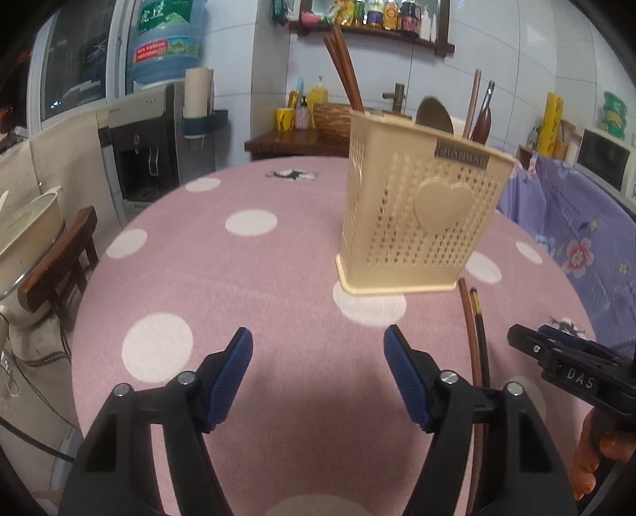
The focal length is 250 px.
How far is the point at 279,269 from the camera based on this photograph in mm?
247

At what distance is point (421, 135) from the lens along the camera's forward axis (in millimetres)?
131

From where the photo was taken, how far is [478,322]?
20.2 cm

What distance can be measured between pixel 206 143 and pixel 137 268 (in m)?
0.744

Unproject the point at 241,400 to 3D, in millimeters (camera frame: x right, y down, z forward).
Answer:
(-51, 90, 141)

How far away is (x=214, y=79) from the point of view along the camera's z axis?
0.651m

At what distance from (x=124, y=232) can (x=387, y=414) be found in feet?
1.305

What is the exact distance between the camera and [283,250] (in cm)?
27.1

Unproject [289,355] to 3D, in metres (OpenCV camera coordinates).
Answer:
(-0.022, 0.066, 0.173)

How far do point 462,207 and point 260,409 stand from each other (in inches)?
8.38

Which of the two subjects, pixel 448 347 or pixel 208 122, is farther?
pixel 208 122

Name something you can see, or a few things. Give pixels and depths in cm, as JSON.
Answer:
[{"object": "wooden spoon", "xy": [433, 115], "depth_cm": 16.9}]

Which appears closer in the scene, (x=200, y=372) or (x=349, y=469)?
(x=200, y=372)

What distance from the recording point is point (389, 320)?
20.6 centimetres

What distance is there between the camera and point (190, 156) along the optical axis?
700 mm

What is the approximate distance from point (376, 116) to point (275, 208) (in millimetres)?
244

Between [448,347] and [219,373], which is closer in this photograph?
[219,373]

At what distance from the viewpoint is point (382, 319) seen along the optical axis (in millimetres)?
206
